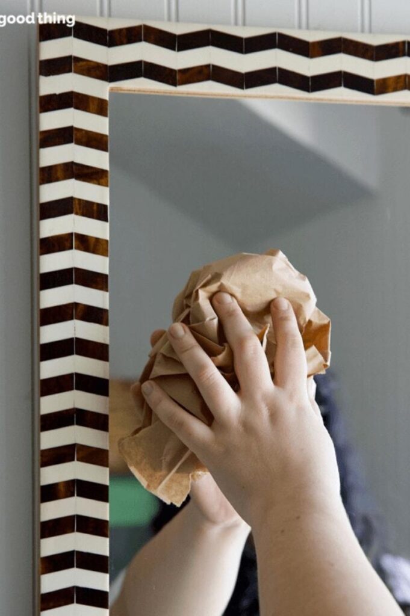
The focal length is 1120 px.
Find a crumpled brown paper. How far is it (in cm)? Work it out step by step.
Pixel: (205, 328)
Opposite edges: (135, 476), (285, 255)
Span in pixels = √((285 − 135)² + (476 − 255)²) = 267 px
Real span ≈ 20.0 cm
Distance from the camera = focal length × real span ÷ span in pixels = 1120 × 20.0 ÷ 267 = 83.9 cm
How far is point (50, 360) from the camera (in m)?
0.91
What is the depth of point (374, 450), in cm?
95.5
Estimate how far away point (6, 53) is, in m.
0.93
